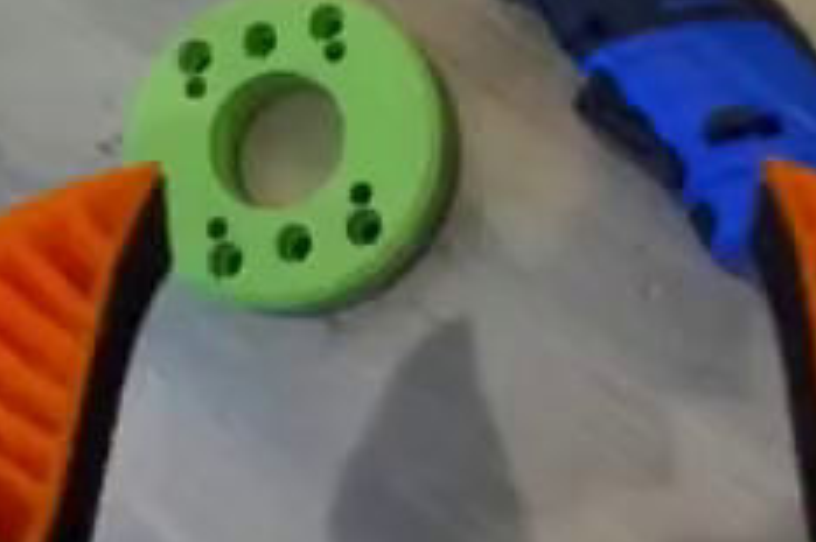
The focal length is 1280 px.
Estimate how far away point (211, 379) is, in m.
0.341
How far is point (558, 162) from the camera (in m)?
0.334
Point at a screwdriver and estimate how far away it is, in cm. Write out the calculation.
Location: (719, 92)
Opposite edges: (655, 177), (808, 39)
Size in pixels = sqrt((808 - 655)^2 + (177 - 39)^2) = 206 px
True size: about 4.6 cm
Depth = focal length * true size / size in pixels = 1280 * 4.6 / 206 = 28.6 cm
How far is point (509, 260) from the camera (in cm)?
33.1
